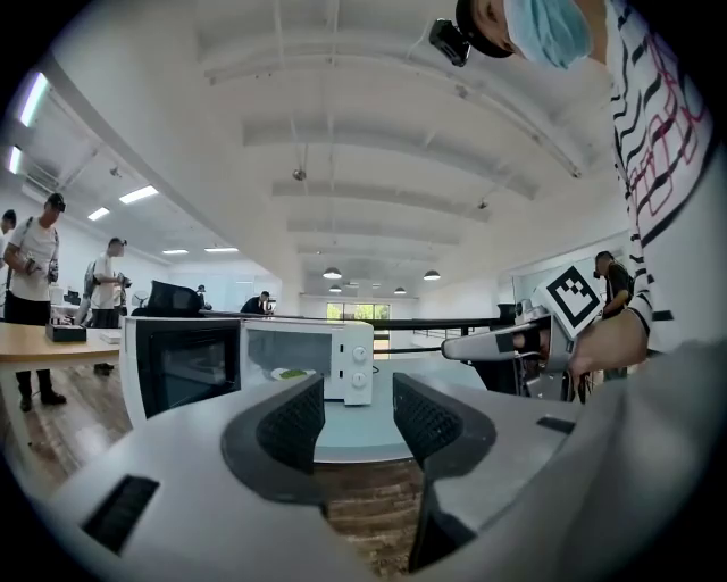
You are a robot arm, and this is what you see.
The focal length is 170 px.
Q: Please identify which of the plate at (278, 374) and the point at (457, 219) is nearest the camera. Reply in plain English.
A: Going with the plate at (278, 374).
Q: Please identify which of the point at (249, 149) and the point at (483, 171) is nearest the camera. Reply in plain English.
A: Going with the point at (249, 149).
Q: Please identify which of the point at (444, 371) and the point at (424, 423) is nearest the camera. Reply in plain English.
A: Going with the point at (424, 423).
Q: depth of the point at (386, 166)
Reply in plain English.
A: Maybe 2.66 m.
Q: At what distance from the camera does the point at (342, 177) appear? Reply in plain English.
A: Depth: 2.91 m.
